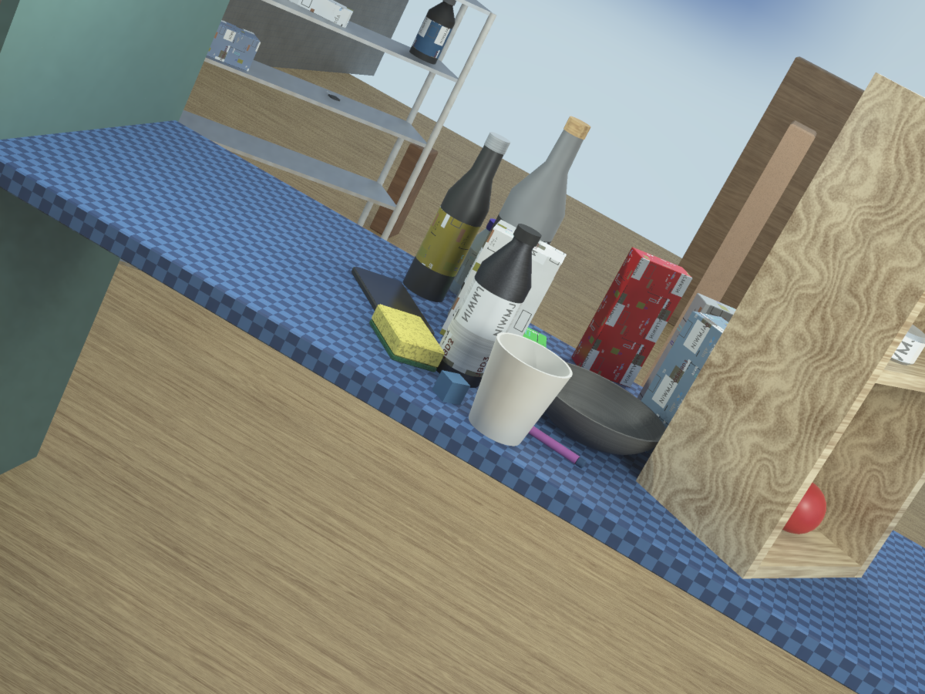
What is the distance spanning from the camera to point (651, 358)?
4.497 m

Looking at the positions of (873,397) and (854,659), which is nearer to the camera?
(854,659)

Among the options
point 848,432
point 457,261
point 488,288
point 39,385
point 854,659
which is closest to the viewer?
point 854,659

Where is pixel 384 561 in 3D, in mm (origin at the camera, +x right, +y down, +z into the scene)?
(-139, 380, 2474)

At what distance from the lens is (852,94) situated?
470.2 centimetres

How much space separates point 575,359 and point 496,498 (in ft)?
3.580

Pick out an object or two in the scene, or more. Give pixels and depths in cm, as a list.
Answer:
- bottle (455, 225): 181.0 cm
- phone (387, 293): 176.3 cm

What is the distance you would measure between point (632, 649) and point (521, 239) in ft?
4.183

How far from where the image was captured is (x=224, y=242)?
167.5 cm

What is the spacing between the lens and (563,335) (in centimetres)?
426.5

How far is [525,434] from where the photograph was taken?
152.2 centimetres

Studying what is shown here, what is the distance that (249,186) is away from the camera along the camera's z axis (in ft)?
6.328

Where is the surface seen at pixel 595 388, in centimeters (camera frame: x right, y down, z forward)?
(16.5, 5.1, 172.9)

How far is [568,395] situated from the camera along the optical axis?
5.617 feet

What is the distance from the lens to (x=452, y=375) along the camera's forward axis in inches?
61.12

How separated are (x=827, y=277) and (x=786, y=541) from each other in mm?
331

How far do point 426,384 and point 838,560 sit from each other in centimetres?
52.5

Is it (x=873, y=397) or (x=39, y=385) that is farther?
(x=39, y=385)
